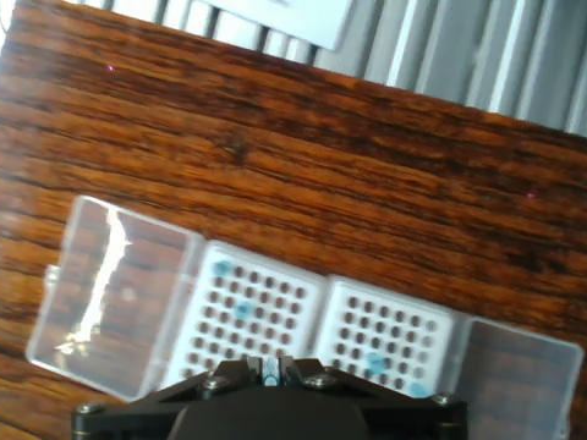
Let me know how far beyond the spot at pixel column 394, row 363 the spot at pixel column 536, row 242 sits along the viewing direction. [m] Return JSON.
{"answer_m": 0.060}
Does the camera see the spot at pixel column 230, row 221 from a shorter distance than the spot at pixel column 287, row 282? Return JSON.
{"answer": false}
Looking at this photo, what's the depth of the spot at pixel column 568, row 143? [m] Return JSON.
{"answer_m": 0.427}
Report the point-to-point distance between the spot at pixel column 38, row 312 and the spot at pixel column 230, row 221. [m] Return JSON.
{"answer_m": 0.161}
